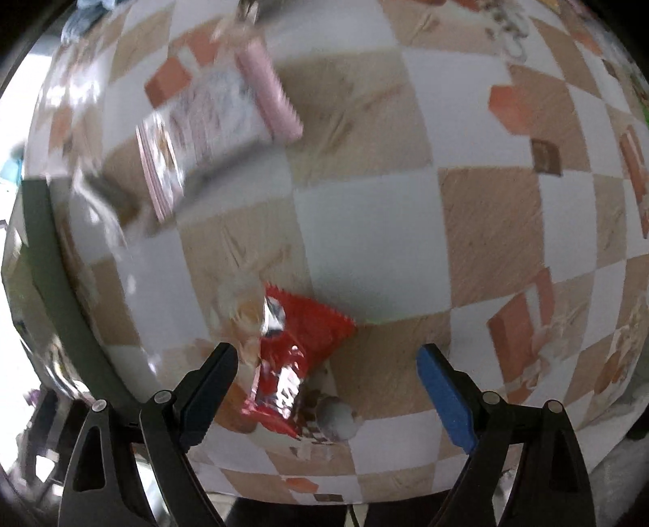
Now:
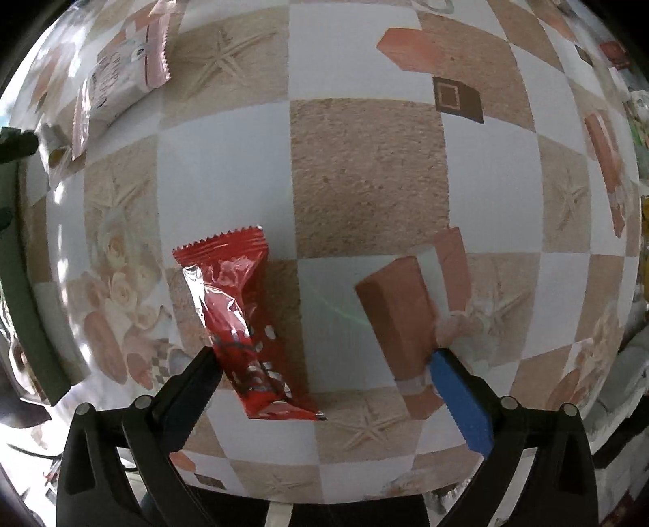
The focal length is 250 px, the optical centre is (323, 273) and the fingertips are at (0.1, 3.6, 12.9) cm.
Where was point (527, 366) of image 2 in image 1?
[584, 355]
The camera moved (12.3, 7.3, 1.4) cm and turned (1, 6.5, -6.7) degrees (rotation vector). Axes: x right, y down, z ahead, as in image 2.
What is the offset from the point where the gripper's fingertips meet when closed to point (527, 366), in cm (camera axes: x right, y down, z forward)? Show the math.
In image 1: (584, 355)
Lens distortion: too large to triangulate
Estimated depth ≈ 13.5 cm
Right of the camera ≈ 15.9 cm
Down from the camera ≈ 7.3 cm
Offset = (right, down, depth) - fingertips = (15.9, 7.3, 13.5) - (0.1, 3.6, 12.9) = (15.8, 3.7, 0.6) cm
Between the fingers? no
